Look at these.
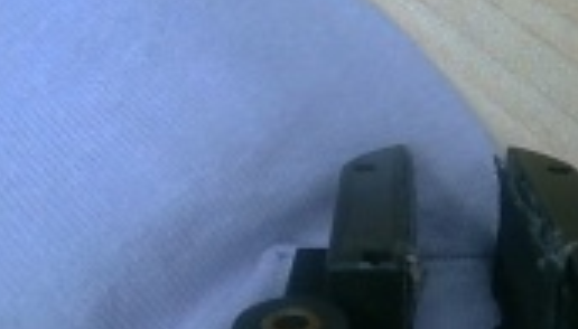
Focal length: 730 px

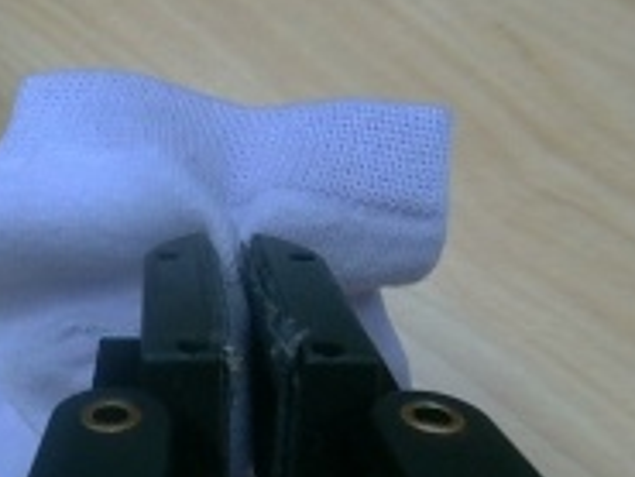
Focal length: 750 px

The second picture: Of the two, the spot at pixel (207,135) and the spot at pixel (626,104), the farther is the spot at pixel (626,104).
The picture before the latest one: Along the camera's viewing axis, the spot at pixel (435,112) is 0.101 meters out.
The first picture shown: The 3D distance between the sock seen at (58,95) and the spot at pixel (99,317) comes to 0.030 meters.
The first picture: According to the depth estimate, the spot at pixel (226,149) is 0.097 meters from the camera.
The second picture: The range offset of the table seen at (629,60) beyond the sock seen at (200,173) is 0.158 meters.
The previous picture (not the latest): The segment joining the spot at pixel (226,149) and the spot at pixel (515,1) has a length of 0.062 meters.
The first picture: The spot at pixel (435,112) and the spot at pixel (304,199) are 0.023 meters apart.
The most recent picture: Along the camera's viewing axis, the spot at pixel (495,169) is 0.237 meters out.
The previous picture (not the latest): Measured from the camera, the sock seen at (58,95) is 0.101 meters away.
